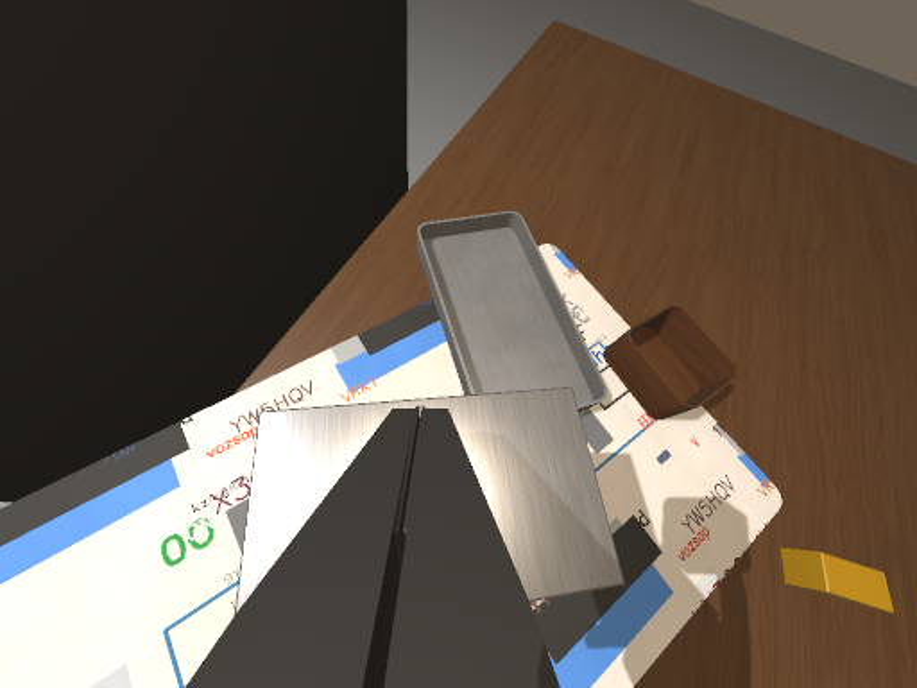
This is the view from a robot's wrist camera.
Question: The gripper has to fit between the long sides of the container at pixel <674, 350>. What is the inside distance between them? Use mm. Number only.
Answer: 72

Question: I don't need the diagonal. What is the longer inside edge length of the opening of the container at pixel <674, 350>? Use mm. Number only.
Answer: 82

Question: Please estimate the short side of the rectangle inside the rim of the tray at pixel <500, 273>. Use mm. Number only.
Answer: 115

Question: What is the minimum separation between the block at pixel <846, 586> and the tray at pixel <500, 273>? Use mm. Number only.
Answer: 188

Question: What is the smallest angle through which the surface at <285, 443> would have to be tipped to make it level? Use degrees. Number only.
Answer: 0

